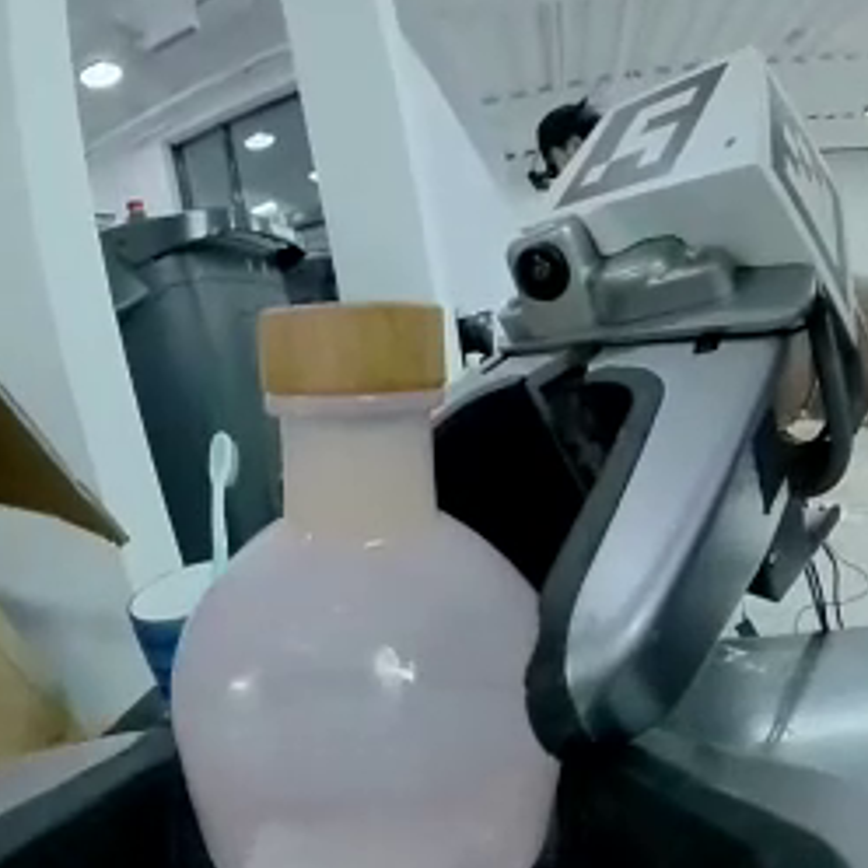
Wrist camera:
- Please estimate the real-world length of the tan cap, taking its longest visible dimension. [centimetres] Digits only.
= 2.4
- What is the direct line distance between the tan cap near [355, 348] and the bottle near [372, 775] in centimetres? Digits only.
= 5.4
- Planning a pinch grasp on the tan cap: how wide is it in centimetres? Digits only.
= 1.1
